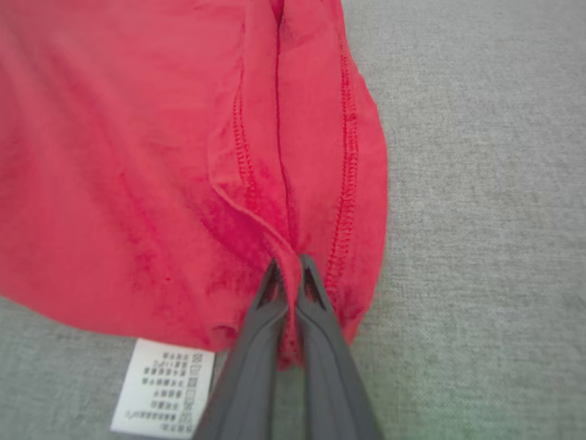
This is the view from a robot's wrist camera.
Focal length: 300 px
Question: Quick one: the point at x=372, y=258 or the point at x=218, y=60, which is farther out from the camera?
Answer: The point at x=218, y=60.

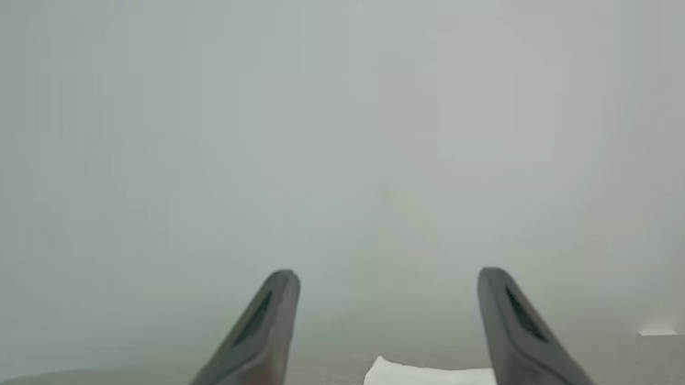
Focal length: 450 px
Question: Quick one: the point at x=284, y=36 or the point at x=536, y=337, which is farther out from the camera?
Answer: The point at x=284, y=36.

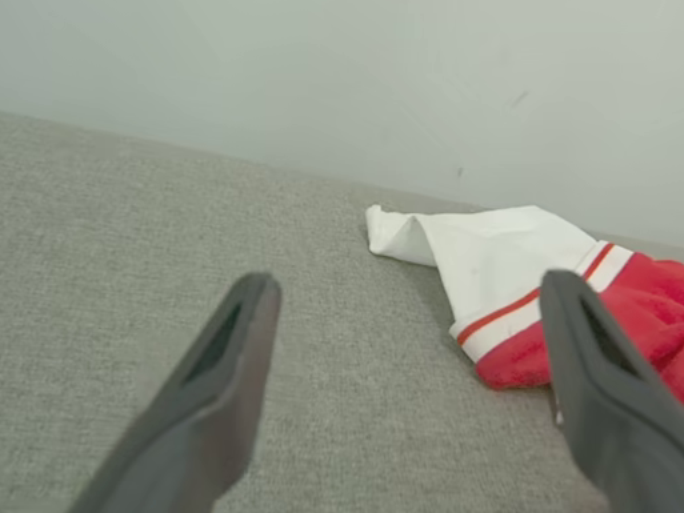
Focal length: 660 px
Question: Quick one: the point at x=475, y=41 or the point at x=430, y=360, which is farther out from the camera?
Answer: The point at x=475, y=41.

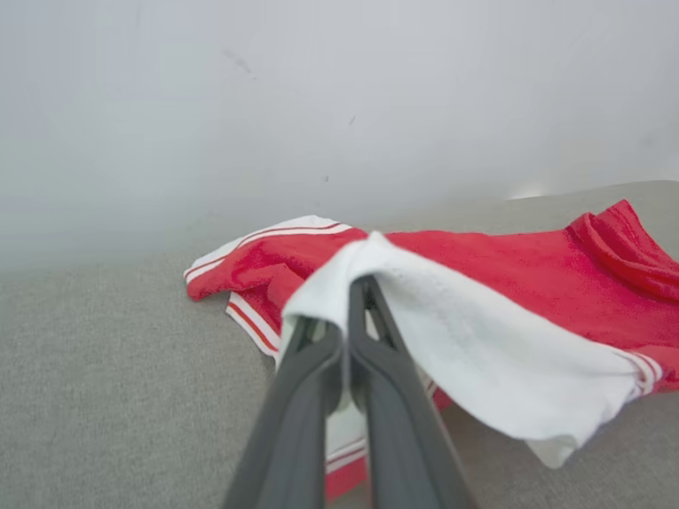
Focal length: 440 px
Question: Quick one: the point at x=70, y=179 or the point at x=119, y=384, which is farther out from the camera?
Answer: The point at x=70, y=179.

